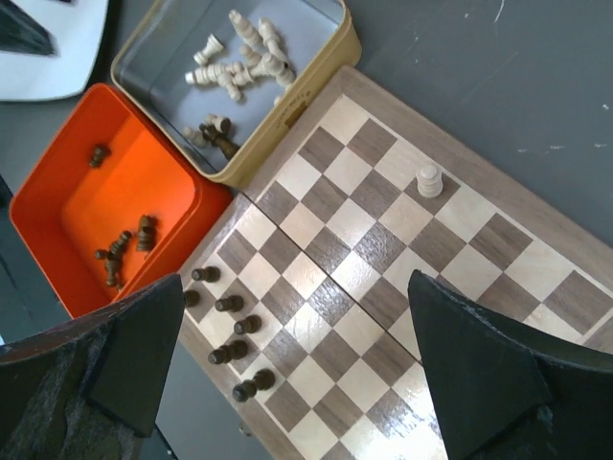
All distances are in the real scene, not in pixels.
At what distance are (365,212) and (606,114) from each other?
0.620 feet

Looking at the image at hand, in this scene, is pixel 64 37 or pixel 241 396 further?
pixel 64 37

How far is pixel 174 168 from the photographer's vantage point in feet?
1.305

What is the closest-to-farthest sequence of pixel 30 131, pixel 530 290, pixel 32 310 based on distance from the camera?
pixel 530 290 → pixel 32 310 → pixel 30 131

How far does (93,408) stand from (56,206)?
0.443 metres

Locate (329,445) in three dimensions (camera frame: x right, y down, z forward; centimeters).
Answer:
(1.9, 16.6, 29.2)

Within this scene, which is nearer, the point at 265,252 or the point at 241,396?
the point at 241,396

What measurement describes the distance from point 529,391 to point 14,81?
63.7cm

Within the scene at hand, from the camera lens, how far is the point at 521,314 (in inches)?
10.06

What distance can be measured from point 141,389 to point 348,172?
0.237 m

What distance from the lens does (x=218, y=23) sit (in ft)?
1.299

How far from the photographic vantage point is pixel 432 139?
28.9cm

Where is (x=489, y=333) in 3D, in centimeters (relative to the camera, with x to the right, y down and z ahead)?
(4.4, 2.4, 8.9)

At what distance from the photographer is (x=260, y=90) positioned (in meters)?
0.370

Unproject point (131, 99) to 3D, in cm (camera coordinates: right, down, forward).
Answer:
(-16.6, -12.7, 35.4)

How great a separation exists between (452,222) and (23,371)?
0.876 feet

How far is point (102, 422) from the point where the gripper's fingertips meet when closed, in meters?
0.079

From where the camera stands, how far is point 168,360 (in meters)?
0.130

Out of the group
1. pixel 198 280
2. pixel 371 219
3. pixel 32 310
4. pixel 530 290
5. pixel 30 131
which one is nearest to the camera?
pixel 530 290

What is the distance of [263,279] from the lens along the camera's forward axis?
325 mm

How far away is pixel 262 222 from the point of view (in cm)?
33.0

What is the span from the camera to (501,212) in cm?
26.7

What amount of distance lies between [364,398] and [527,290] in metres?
0.141

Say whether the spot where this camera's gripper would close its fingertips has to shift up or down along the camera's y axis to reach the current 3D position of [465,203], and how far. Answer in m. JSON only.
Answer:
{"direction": "up", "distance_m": 0.042}

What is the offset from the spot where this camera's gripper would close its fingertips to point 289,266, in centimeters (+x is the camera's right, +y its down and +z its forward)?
(-1.0, 0.8, 16.8)

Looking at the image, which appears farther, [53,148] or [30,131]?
[30,131]

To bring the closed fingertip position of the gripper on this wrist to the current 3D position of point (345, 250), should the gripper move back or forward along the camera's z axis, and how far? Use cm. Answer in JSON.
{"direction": "forward", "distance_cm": 15.3}
